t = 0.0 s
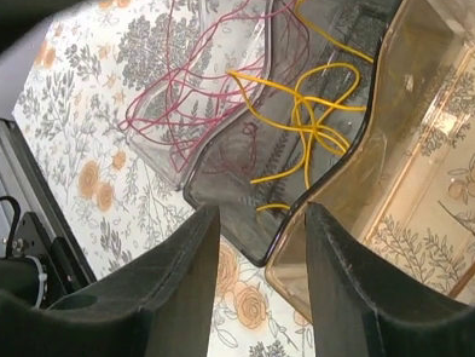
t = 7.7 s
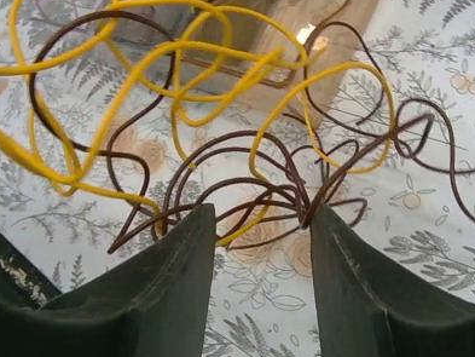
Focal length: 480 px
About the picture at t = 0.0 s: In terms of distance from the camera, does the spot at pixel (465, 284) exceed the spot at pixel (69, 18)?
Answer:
No
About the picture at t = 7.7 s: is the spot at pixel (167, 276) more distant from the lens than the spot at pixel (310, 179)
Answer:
No
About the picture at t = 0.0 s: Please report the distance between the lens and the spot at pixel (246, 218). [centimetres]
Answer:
29.3 centimetres
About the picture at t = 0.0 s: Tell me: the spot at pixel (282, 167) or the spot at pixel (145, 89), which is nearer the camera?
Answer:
The spot at pixel (282, 167)
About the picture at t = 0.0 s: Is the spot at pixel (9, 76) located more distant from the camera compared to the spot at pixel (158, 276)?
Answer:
Yes
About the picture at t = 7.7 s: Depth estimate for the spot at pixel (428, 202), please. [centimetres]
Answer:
25.7 centimetres
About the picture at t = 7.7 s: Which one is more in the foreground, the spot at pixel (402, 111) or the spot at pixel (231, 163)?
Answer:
The spot at pixel (402, 111)
